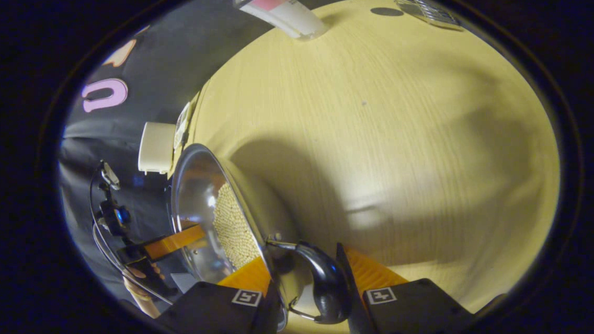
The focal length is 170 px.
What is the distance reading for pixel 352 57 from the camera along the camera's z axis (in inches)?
5.90

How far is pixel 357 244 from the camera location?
0.427ft

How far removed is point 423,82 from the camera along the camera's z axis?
0.104 meters

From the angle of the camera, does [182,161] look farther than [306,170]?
Yes

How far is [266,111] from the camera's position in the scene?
0.724 feet

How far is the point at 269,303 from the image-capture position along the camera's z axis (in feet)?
0.187

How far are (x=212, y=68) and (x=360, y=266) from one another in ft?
1.977

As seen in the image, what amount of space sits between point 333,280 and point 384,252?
6.5 centimetres

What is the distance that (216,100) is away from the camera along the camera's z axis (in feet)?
1.136

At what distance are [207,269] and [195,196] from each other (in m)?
0.163

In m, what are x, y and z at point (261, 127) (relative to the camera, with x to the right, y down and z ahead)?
(-0.050, -0.062, 0.222)

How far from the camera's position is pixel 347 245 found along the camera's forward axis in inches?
5.21

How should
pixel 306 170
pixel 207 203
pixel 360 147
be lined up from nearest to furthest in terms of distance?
pixel 360 147, pixel 306 170, pixel 207 203

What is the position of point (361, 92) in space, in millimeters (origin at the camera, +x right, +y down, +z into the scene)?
(62, -86, 142)

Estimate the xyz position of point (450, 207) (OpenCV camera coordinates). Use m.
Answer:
(0.120, 0.033, 0.087)

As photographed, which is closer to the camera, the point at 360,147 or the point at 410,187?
the point at 410,187

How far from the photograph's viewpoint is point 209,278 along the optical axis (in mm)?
214

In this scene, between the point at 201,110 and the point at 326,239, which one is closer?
the point at 326,239

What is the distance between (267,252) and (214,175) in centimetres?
18.9

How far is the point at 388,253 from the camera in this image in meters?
0.112

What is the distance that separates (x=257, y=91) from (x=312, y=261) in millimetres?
268

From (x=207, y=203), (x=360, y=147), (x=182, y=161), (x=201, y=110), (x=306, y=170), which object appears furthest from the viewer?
(x=201, y=110)

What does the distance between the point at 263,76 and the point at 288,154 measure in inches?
6.82
